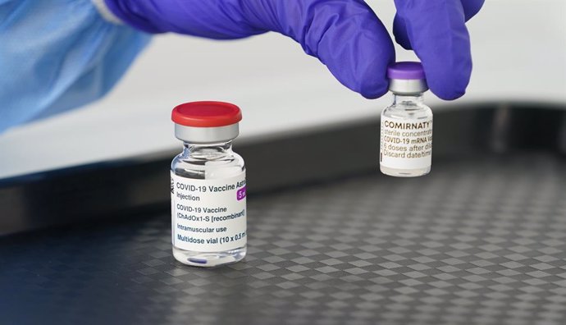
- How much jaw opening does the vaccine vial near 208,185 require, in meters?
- 0.024 metres
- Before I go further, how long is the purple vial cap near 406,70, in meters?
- 0.011 metres
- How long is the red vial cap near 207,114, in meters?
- 0.022 metres
